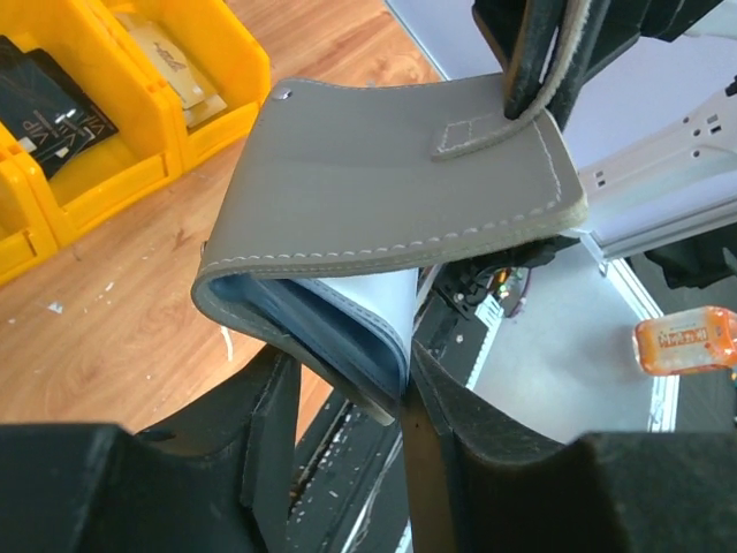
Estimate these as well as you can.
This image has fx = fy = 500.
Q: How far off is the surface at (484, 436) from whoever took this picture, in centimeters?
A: 7.6 cm
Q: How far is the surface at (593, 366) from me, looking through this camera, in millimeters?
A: 802 mm
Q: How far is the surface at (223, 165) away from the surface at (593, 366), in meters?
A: 0.646 m
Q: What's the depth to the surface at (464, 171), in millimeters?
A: 104 mm
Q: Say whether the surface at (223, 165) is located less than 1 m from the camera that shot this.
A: yes
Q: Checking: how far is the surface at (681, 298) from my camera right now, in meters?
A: 2.786 m
